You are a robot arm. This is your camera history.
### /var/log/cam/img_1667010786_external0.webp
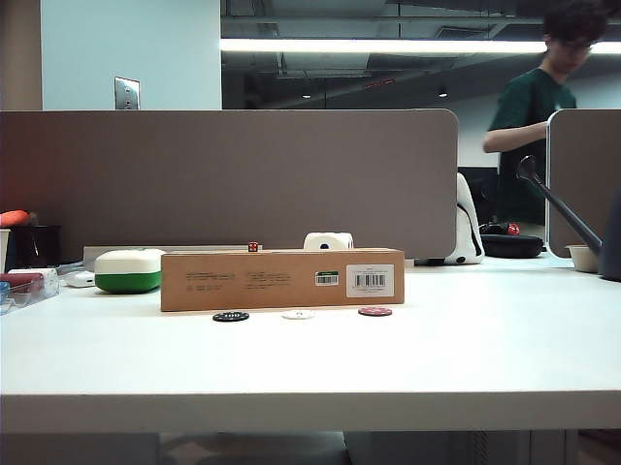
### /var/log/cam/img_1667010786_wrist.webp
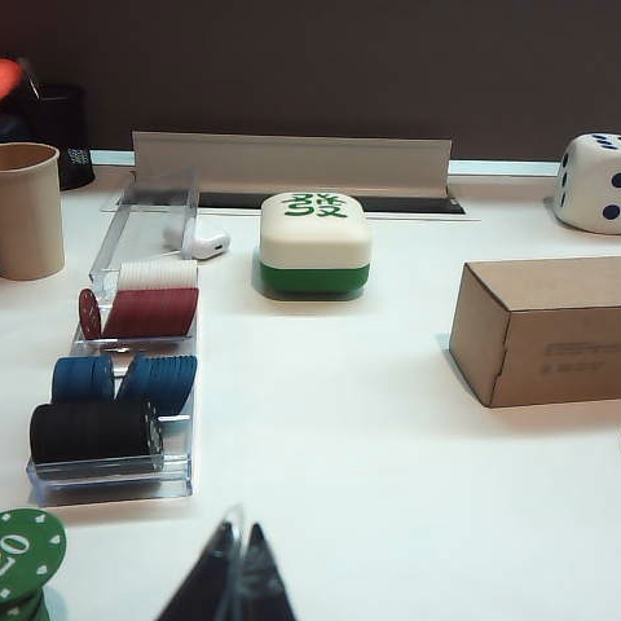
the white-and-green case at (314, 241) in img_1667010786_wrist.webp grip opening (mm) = 84
